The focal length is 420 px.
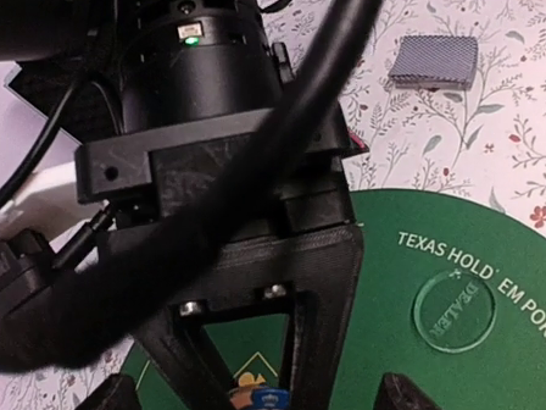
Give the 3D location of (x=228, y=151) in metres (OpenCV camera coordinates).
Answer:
(-0.010, -0.011, 0.089)

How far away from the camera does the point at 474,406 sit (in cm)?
23.2

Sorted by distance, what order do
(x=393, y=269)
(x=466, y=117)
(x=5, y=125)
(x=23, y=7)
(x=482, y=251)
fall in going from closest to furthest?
1. (x=23, y=7)
2. (x=482, y=251)
3. (x=393, y=269)
4. (x=466, y=117)
5. (x=5, y=125)

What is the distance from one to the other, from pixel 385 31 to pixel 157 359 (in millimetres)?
494

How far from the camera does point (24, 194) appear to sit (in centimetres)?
10.8

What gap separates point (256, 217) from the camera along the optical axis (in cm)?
9.7

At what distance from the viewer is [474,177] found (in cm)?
32.2

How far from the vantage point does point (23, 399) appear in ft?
1.546

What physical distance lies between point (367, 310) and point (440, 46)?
0.889 ft

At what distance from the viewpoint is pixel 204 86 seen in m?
0.111

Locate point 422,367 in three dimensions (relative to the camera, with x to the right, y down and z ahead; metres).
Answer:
(0.106, 0.115, 0.267)

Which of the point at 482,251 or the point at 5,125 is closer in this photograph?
the point at 482,251

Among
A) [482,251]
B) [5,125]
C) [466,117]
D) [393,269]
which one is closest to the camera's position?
[482,251]

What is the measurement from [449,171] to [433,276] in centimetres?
9.8

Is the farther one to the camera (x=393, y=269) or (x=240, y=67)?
(x=393, y=269)

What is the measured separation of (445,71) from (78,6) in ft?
1.148

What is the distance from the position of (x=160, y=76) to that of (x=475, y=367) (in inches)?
10.30

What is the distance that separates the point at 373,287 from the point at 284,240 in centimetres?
24.1

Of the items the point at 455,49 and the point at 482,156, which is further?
the point at 455,49

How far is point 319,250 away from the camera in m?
0.100

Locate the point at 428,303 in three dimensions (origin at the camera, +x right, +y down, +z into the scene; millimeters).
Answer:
(115, 73, 287)

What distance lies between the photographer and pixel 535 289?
0.249 meters

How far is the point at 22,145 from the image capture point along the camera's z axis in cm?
55.8
